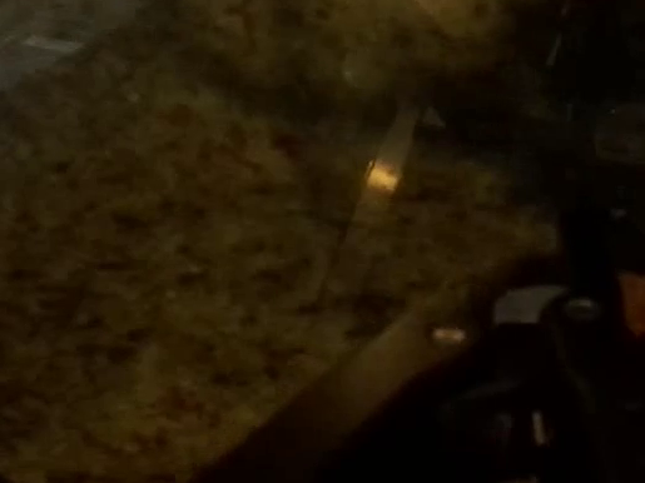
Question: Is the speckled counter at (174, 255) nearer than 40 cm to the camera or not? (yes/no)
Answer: yes

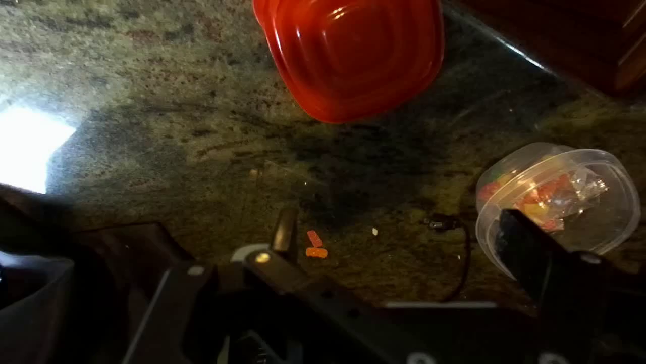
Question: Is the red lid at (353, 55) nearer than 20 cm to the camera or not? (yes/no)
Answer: no

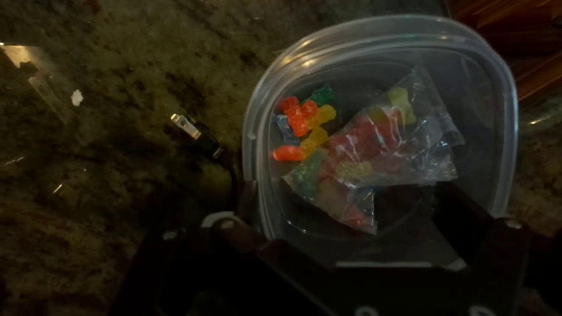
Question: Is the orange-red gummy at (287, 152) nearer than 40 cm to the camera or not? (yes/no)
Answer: yes

